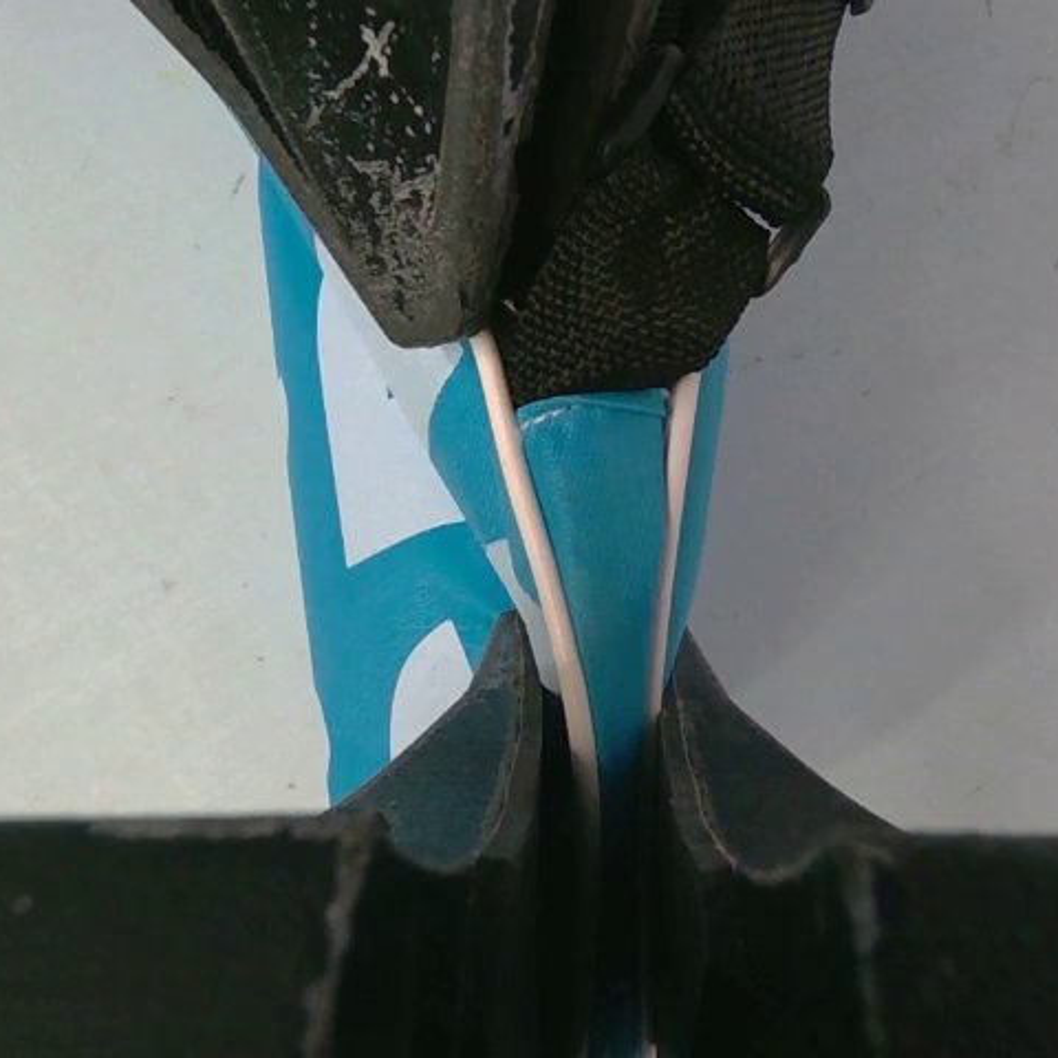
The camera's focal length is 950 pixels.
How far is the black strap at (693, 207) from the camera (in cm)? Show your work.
Physical span ~ 2.2 cm
Opposite edges: (614, 164), (792, 261)
Apparent span = sqrt((792 - 614)**2 + (261 - 164)**2) = 203 px
Distance from the camera = focal length * physical span / apparent span = 950 * 2.2 / 203 = 10.3 cm
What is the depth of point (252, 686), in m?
0.303
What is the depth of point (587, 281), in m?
0.096
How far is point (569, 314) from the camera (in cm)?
9.7
